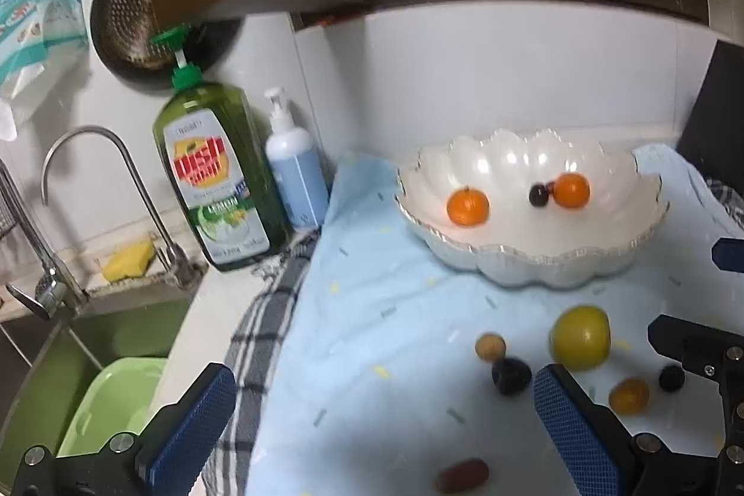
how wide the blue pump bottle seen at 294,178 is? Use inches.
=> 2.2 in.
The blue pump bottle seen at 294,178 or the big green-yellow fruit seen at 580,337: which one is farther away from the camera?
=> The blue pump bottle.
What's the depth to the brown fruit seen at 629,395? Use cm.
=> 18.6 cm.
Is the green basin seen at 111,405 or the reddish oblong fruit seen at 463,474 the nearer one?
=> The reddish oblong fruit.
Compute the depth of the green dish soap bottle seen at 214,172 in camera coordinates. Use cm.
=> 35.2 cm.
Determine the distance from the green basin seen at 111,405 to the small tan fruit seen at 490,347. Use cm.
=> 62.0 cm.
